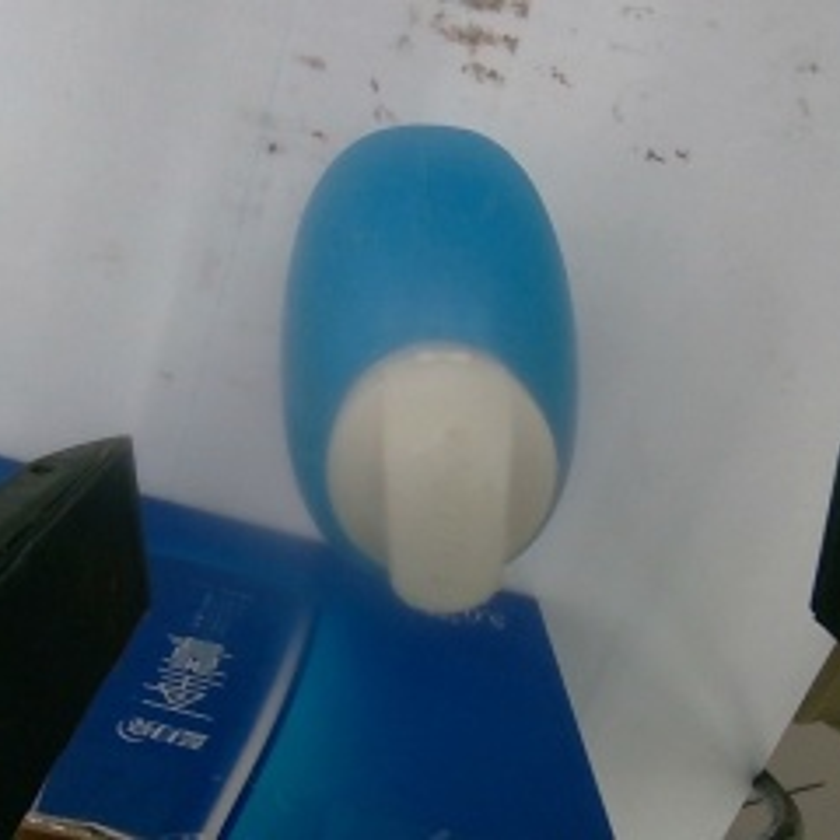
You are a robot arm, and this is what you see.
Using the camera axes x right, y down, z forward, what are the x, y, z coordinates of the blue white-capped plastic bottle in centimeters?
(0.4, -0.8, 10.6)
